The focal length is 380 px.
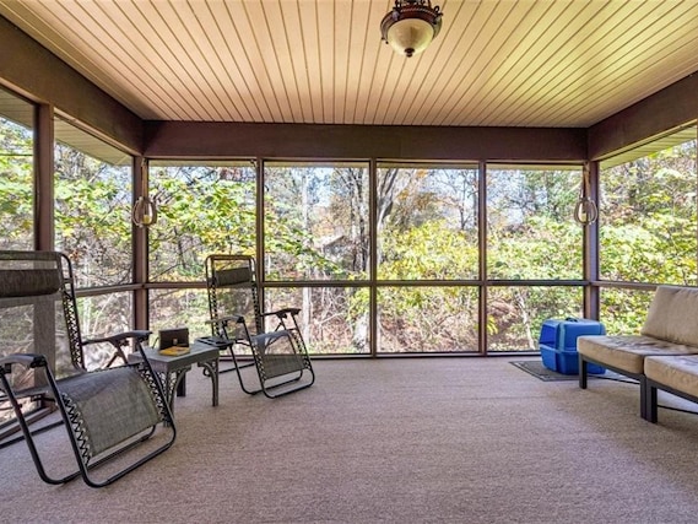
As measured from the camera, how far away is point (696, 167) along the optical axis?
3.41m

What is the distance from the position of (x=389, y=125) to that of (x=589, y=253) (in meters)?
2.88

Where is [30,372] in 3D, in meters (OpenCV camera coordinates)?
(-1.96, 0.68, 2.36)

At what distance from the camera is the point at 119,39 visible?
107 inches

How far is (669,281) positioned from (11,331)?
5342 millimetres

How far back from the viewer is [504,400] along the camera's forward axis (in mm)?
3099

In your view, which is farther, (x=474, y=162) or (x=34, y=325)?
(x=474, y=162)

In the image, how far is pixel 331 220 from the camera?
15.2 feet

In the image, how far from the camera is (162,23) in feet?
8.32

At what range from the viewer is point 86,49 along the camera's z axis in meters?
2.86

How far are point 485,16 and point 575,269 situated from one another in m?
3.40

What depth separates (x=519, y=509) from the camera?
5.70ft

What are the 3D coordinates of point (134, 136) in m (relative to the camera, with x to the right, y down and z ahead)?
(-2.33, -1.36, 4.18)

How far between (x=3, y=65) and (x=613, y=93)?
4.96 meters

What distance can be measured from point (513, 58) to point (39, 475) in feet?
13.2

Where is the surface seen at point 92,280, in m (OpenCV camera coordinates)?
(-2.44, 0.17, 3.66)

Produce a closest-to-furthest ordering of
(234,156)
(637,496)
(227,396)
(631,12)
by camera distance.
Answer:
(637,496) → (631,12) → (227,396) → (234,156)

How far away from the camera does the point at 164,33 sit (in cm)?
265

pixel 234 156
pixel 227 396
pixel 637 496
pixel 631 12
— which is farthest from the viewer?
pixel 234 156

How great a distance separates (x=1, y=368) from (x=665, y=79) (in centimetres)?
523

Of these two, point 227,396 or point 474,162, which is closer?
point 227,396

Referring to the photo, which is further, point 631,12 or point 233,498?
point 631,12

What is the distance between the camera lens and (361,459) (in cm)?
220
